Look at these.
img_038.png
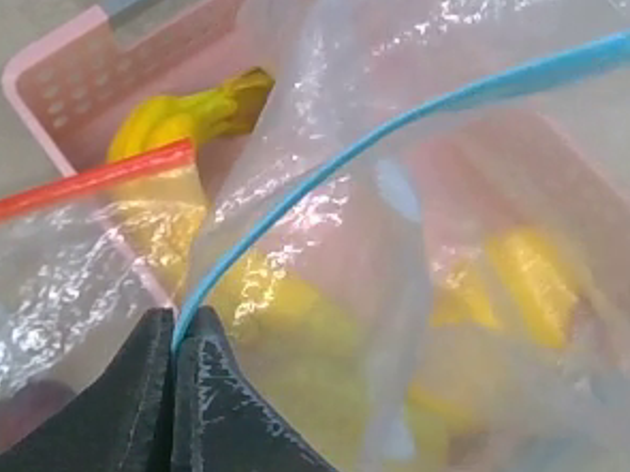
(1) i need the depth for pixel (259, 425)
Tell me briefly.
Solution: It's about 9.2 cm away.
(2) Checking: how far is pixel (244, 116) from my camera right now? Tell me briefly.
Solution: It's about 45.4 cm away.
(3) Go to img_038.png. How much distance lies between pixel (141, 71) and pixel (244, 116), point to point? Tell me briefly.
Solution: Around 6.5 cm, point to point.
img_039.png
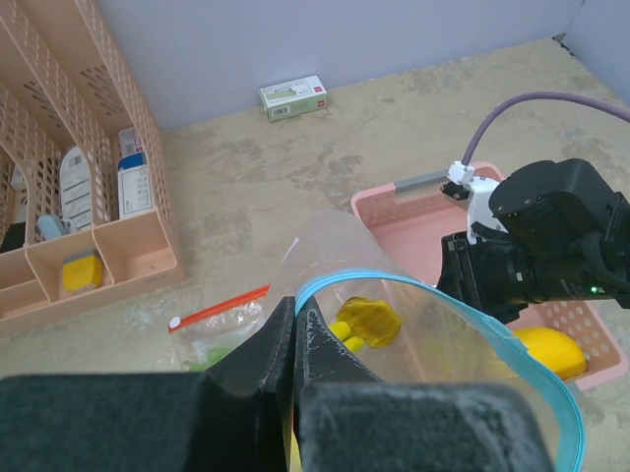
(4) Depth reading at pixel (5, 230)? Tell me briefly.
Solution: Maybe 54.1 cm.
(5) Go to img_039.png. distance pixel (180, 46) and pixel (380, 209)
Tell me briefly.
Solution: My estimate is 40.1 cm.
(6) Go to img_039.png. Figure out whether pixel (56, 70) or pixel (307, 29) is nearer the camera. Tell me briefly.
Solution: Pixel (56, 70).
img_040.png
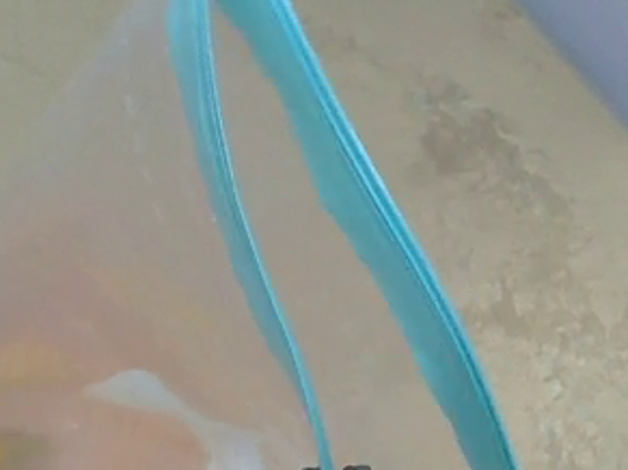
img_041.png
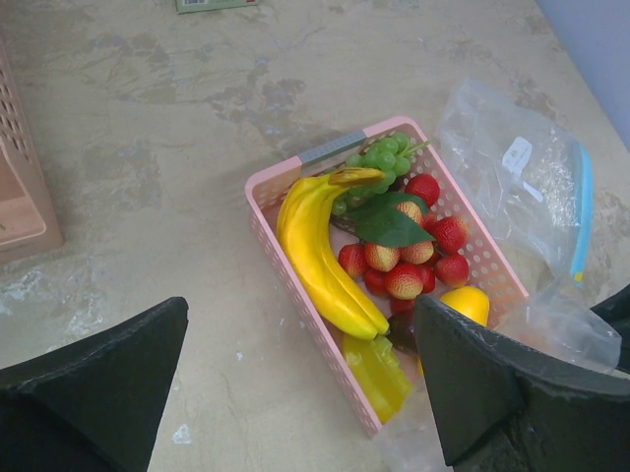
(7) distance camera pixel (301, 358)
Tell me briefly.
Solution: 39.6 cm from the camera.
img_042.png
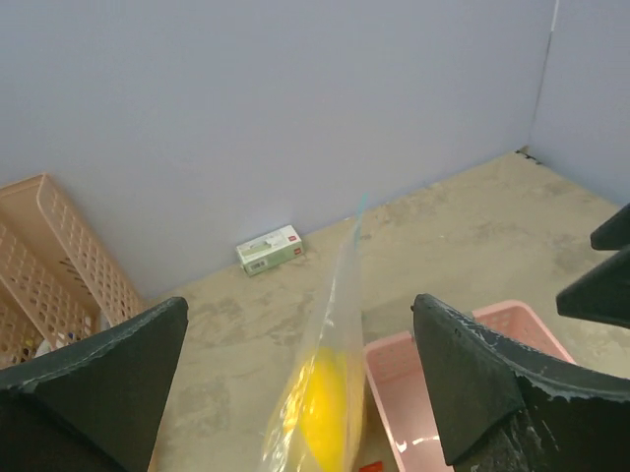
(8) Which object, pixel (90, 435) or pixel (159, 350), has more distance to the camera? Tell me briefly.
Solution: Pixel (159, 350) is further away.
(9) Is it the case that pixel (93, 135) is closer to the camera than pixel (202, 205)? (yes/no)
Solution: Yes
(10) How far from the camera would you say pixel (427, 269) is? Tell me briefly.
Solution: Around 63.0 cm.
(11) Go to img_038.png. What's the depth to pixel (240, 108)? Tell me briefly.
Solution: Approximately 44.4 cm.
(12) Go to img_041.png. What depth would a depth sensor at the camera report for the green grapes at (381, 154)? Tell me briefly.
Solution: I'd say 38.0 cm.
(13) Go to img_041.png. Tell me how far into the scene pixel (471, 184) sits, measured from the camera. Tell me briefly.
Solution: Depth: 48.4 cm.
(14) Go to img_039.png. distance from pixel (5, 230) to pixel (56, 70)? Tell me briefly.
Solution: I'd say 23.7 cm.
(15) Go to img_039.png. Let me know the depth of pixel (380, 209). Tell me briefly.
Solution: The depth is 53.1 cm.
